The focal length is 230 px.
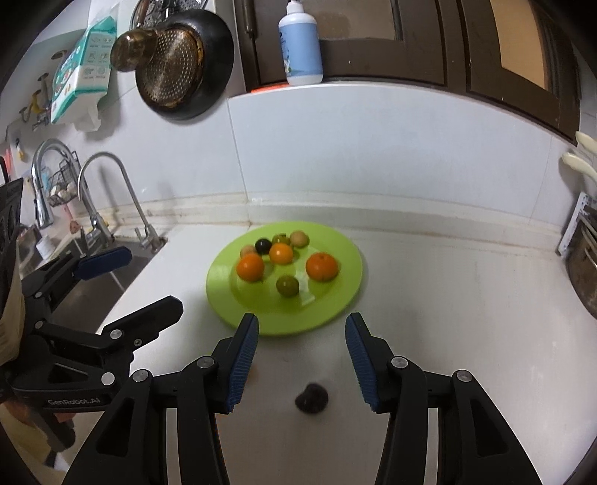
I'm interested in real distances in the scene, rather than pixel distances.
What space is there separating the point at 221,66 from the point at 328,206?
298 millimetres

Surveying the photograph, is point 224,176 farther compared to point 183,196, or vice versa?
point 183,196

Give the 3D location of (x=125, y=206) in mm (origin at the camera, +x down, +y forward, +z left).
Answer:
(-149, 522, 521)

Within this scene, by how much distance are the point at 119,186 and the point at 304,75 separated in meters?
0.57

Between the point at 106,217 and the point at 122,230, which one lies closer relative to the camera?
the point at 122,230

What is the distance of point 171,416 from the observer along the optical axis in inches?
6.78

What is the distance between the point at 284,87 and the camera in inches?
11.25

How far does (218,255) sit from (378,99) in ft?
1.11

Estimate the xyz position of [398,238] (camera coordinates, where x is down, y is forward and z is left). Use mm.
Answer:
(-30, 364, -164)

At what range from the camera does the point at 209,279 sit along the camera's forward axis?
30.4 centimetres

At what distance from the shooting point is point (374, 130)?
0.954ft

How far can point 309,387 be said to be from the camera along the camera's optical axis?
18.2cm

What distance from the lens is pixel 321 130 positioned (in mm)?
311

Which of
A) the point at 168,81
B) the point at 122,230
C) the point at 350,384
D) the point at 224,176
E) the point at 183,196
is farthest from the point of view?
the point at 122,230

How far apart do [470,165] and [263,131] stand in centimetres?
34.1

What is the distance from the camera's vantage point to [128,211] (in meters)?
0.52

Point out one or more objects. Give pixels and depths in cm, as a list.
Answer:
- white counter [448, 317]: 23.7 cm
- dark fruit [312, 398]: 17.1 cm

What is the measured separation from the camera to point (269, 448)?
15.2 cm
